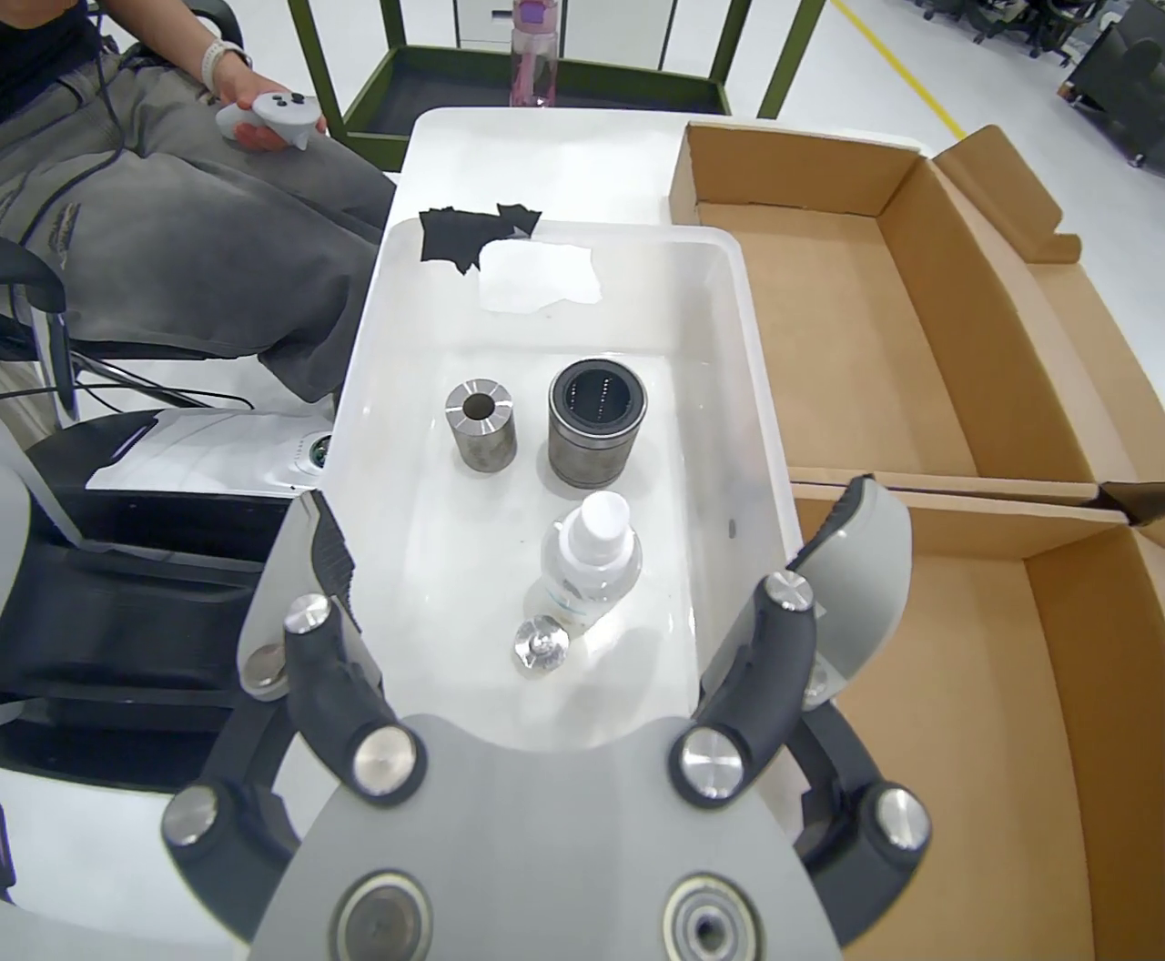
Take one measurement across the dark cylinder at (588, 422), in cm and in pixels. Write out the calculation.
Physical span ~ 4.6 cm
Opposite edges: (549, 422), (640, 424)
Apparent span = sqrt((640 - 549)**2 + (424 - 422)**2) = 91 px
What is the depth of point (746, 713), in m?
0.067
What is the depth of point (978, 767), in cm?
21.4
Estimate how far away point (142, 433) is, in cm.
54.5
